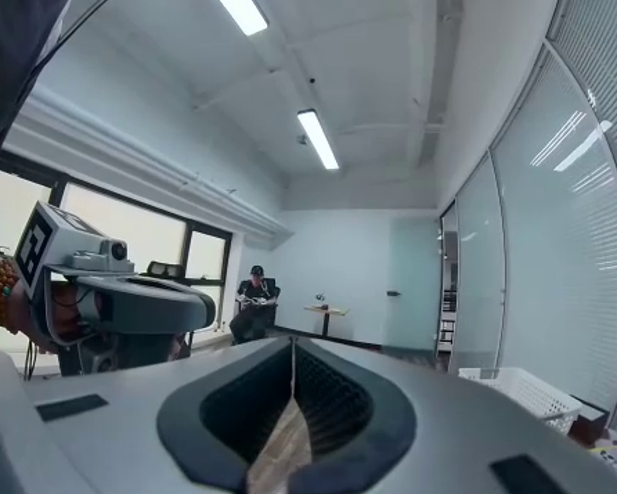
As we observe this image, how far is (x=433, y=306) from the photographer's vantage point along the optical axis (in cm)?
323.2

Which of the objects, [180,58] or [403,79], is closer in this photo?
[180,58]

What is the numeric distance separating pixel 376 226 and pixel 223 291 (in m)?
3.035

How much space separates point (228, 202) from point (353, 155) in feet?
8.085

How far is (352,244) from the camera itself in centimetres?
387.3

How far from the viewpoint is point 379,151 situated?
3.495 m

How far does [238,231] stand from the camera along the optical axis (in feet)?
11.621

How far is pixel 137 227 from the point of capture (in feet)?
6.928

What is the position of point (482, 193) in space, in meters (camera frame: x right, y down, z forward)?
(1.717, -0.514, 1.701)

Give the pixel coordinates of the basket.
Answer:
(525,392)

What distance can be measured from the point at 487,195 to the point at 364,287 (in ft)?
8.199

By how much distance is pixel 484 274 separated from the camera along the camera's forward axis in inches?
64.97

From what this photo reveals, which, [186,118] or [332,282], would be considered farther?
[332,282]

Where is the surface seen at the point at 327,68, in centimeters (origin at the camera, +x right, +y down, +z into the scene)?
(23.9, -205.8, 195.8)

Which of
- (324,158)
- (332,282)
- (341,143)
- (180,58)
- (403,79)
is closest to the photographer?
(180,58)

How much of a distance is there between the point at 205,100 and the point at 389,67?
89.27 inches

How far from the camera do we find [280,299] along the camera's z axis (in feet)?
13.839

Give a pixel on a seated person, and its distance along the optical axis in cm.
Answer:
(256, 292), 288.5 cm

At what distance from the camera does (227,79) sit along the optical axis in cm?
199.1
